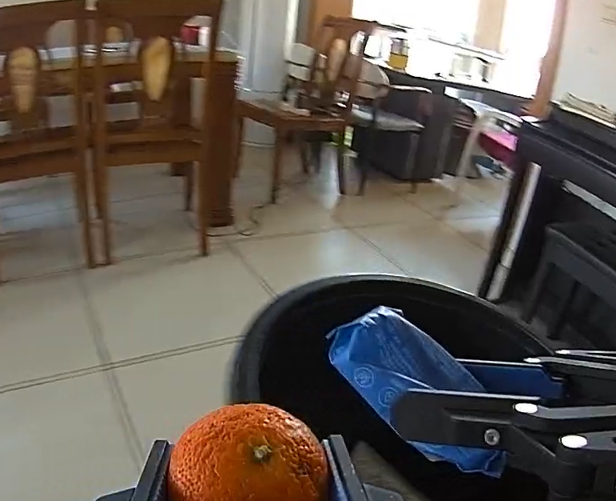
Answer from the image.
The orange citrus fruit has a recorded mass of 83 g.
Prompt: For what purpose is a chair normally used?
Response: A chair is normally used for a person to sit on.

Prompt: Estimate the camera's range to the tiled floor at [21, 358]. Round it.
Response: Roughly 1.2 m from the viewpoint.

Prompt: From the camera, how far is the surface at [346, 192]? Round it.
Response: It's 2.9 m away.

Prompt: Distance of the surface at [65, 438] from camera < 0.68 m?
Response: no

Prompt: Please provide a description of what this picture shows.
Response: An orange citrus fruit is held between gripper jaws beside a black round container holding a blue package, with a tiled room containing wooden chairs and a table in the background.

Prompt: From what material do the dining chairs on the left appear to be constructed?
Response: They appear to be made of wood.

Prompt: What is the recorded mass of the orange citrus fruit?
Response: The recorded mass of the orange citrus fruit is 83 g.

Prompt: how far away is the orange mandarin at [248, 484] from the camera in this shot
Round it.
Response: It's about 0.1 m away.

